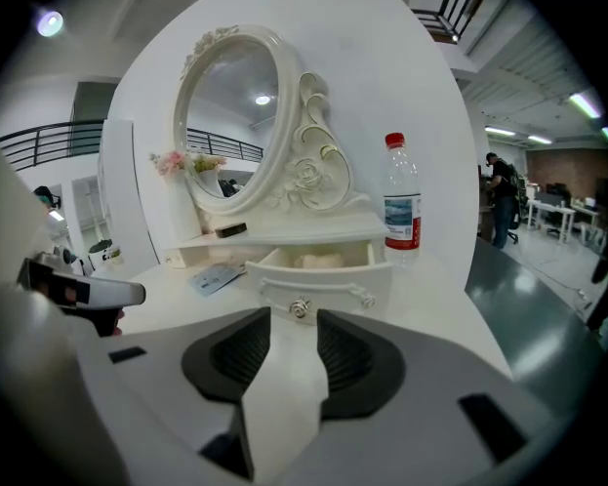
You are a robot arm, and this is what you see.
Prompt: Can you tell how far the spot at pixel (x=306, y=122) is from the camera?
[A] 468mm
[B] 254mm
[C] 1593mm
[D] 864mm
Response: B

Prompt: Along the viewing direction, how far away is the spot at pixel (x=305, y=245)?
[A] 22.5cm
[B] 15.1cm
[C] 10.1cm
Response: A

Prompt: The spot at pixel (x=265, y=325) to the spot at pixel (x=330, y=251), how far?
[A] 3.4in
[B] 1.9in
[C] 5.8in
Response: C

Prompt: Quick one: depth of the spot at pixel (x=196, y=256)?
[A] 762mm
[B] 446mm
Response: B

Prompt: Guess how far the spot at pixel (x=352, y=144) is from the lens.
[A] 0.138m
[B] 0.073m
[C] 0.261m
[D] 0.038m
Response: C

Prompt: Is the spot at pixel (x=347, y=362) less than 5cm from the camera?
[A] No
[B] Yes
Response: A

